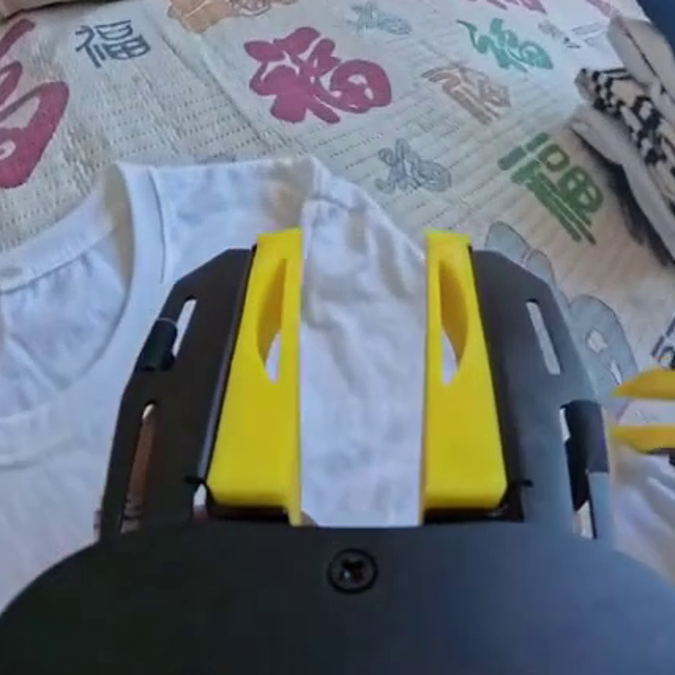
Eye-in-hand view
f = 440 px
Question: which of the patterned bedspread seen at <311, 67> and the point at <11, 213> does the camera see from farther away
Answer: The patterned bedspread seen at <311, 67>

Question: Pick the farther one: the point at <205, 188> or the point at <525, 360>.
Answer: The point at <205, 188>

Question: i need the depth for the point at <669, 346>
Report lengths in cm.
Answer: 30.5 centimetres

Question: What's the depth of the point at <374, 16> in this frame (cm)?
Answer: 38.2 centimetres

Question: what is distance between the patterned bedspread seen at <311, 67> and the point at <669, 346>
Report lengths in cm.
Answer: 39.5 centimetres

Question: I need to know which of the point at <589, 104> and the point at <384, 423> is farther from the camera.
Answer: The point at <589, 104>

